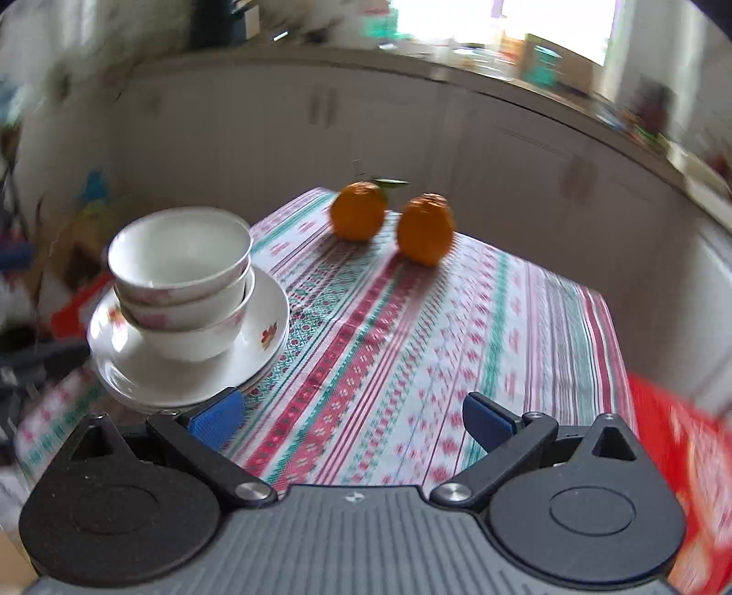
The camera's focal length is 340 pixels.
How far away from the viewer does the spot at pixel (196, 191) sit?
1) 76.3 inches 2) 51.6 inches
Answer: 2
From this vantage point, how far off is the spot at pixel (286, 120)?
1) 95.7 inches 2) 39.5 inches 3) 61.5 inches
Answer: 2
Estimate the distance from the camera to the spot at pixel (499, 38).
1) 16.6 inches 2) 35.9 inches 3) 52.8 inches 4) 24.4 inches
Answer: 2
